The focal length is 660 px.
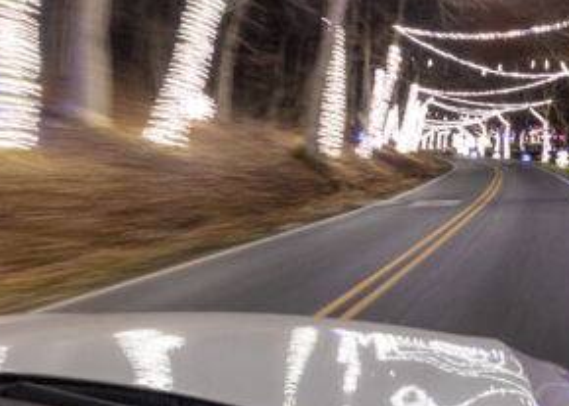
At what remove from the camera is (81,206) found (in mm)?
12111

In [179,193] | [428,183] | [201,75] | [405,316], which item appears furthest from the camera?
[428,183]

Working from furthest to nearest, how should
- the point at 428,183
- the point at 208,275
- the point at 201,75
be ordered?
1. the point at 428,183
2. the point at 201,75
3. the point at 208,275

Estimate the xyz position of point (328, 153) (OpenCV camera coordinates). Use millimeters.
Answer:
(1695, -1867, 24878)

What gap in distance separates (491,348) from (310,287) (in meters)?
4.75

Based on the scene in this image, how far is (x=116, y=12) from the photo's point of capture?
33642mm

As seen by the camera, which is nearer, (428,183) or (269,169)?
(269,169)

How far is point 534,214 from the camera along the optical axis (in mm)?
14376

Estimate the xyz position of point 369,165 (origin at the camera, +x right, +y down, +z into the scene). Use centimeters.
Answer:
(375, -163, 2857)

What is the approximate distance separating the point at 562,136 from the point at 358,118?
3779 centimetres

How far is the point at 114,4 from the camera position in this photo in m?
33.0

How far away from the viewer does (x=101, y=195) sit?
13.0 metres

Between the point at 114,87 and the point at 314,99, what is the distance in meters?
11.5

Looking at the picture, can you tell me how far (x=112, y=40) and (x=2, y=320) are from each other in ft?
110

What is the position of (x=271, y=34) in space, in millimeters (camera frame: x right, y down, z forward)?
(-755, -10138, 39200)

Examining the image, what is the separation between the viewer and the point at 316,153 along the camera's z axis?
71.2ft

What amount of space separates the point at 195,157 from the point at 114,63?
1731 centimetres

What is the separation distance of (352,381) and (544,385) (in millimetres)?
743

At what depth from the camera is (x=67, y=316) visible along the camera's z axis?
12.8 ft

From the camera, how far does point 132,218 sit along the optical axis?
1250 cm

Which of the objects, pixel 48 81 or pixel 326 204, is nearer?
pixel 326 204

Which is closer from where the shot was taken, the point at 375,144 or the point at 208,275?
the point at 208,275

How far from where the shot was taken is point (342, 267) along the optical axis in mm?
8675
